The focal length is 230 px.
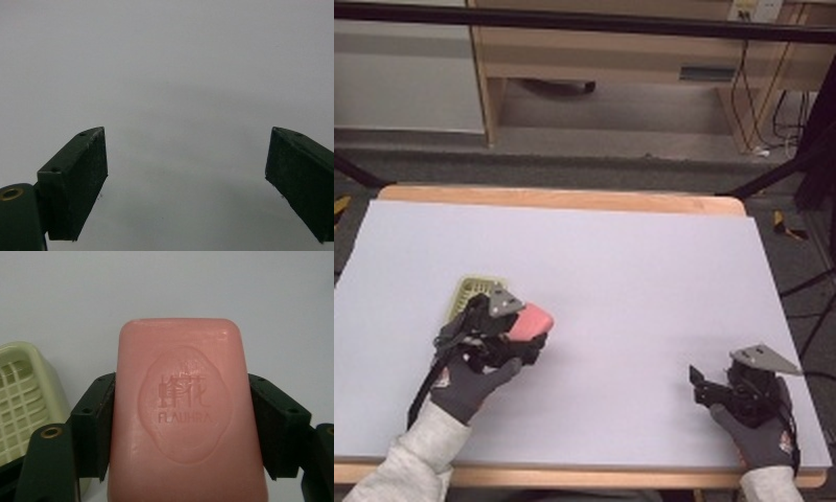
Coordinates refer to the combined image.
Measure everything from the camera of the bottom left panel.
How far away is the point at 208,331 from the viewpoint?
8.1 cm

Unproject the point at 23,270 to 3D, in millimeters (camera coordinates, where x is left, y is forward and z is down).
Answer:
(169, 256, -125)

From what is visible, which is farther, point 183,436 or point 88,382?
point 88,382

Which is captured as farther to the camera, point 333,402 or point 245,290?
point 245,290

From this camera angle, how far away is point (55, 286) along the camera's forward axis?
0.802 ft

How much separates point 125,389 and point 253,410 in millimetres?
42

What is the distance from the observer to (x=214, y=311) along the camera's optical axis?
0.768 ft

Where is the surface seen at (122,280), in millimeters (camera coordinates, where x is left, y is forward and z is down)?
(50, 252, -108)

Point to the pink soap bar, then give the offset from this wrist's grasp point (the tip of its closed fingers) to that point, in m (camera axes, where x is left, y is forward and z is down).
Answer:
[186, 408], offset (-0.003, -0.043, 0.002)

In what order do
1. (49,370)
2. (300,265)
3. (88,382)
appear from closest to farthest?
(49,370), (88,382), (300,265)

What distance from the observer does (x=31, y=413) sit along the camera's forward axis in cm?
15.7

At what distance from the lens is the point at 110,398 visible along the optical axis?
0.075m

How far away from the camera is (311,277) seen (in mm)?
265

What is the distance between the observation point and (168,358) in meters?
0.076

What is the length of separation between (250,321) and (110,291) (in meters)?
0.151

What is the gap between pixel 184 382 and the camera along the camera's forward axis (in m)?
0.073

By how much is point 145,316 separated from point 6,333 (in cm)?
13.7
